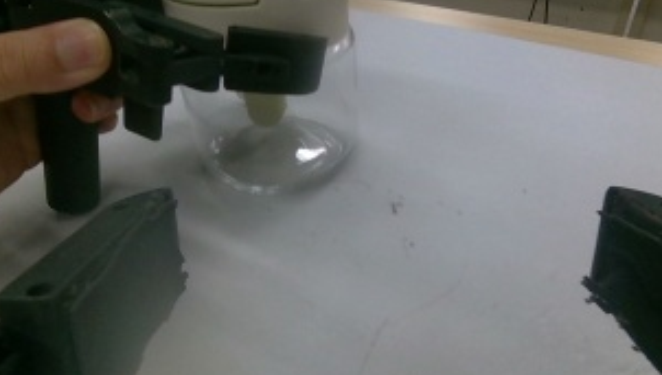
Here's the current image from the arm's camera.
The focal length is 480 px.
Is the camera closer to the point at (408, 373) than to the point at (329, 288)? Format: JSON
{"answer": true}
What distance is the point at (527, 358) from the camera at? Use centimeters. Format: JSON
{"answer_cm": 15.8}
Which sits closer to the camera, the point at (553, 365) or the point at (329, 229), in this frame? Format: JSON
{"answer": "point at (553, 365)"}
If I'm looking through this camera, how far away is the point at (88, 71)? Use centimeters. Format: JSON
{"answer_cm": 14.9}
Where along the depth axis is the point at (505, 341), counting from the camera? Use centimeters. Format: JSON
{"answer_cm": 16.4}
